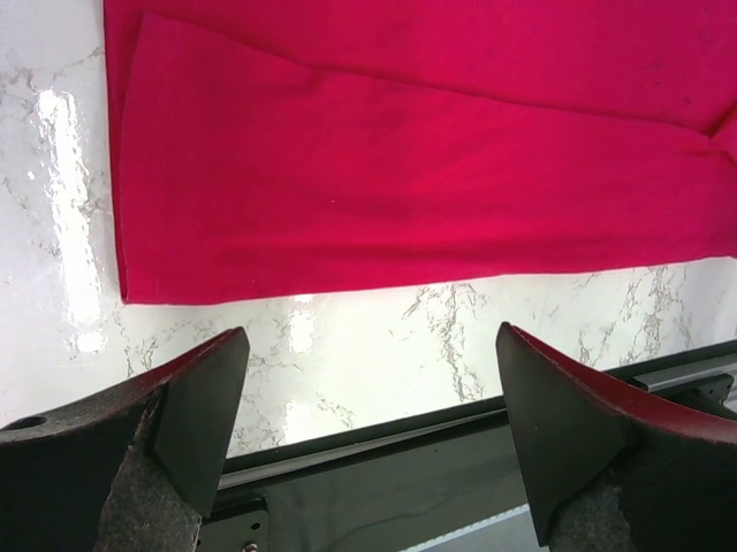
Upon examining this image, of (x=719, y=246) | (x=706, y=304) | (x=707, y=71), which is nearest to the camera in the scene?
(x=707, y=71)

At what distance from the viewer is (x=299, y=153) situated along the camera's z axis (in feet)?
0.82

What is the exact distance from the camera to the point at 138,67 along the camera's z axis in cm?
20.5

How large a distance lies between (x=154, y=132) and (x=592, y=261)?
346 mm

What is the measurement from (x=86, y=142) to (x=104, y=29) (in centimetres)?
5.0

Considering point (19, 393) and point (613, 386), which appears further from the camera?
point (19, 393)

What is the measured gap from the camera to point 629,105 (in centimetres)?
34.5

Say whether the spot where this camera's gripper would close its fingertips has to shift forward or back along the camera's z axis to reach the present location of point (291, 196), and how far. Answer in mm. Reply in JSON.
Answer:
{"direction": "forward", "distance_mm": 107}

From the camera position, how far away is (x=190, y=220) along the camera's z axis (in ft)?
0.78

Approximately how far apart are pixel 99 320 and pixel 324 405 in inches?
6.12

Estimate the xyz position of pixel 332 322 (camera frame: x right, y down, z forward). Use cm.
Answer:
(-2.9, 3.0, 30.2)

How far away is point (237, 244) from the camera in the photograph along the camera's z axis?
0.25 metres

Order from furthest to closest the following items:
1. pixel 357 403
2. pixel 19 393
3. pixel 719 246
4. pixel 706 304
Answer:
pixel 706 304 → pixel 719 246 → pixel 357 403 → pixel 19 393

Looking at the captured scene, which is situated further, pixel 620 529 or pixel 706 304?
pixel 706 304

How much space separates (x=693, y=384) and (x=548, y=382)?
0.56m

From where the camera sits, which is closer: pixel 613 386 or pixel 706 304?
pixel 613 386

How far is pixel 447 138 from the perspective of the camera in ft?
0.94

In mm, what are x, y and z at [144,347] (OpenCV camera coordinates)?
(-131, 40, 254)

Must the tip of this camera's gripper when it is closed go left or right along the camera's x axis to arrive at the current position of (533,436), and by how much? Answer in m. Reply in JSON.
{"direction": "right", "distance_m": 0.042}

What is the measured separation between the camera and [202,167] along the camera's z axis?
0.23 m

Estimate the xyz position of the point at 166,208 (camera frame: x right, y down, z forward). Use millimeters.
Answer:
(-107, -36, 230)

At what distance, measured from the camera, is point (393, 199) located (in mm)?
285

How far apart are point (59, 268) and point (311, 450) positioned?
0.20 m

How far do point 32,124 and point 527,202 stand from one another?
0.30 meters

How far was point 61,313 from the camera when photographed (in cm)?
23.0

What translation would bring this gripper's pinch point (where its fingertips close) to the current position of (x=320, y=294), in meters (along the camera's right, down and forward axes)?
(-0.033, -0.008, 0.142)

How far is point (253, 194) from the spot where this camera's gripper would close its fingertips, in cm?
13.3
